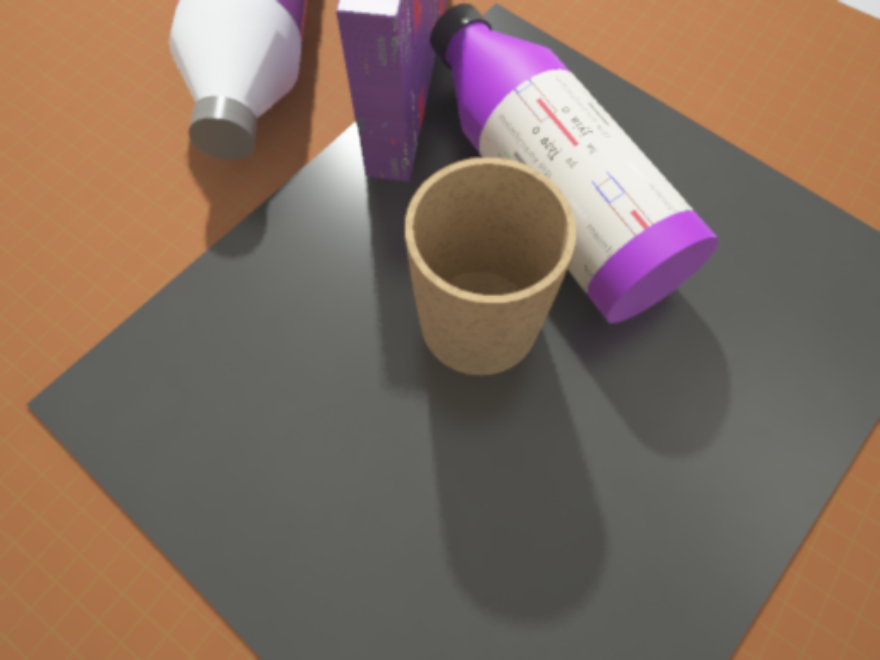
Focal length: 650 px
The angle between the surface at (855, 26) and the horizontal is 0°.
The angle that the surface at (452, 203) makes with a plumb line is 1°.
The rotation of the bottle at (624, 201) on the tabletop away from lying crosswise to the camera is 60°.
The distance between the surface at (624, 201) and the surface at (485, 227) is 6 cm.
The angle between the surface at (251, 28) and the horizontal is 43°.
